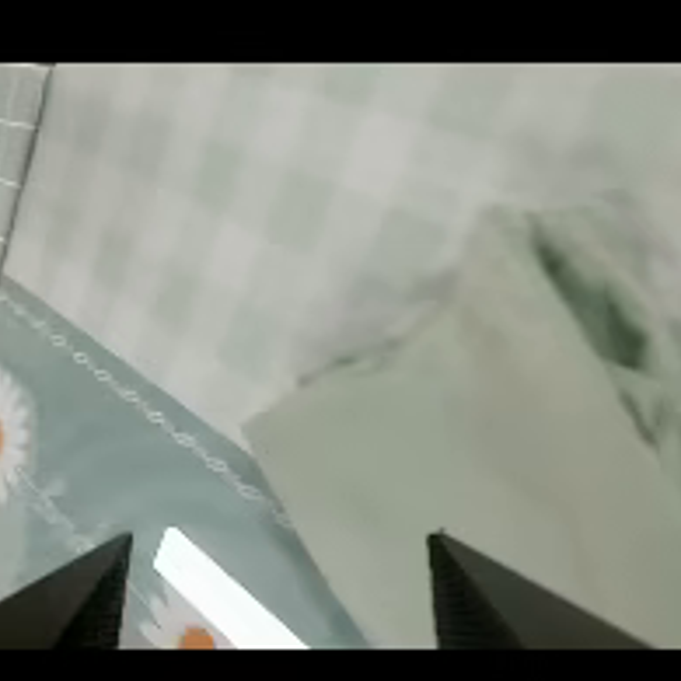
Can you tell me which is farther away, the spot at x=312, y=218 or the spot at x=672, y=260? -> the spot at x=312, y=218
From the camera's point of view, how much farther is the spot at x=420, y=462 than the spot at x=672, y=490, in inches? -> 2.7 inches
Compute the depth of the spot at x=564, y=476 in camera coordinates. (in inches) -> 13.1 inches
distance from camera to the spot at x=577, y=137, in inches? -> 13.3 inches
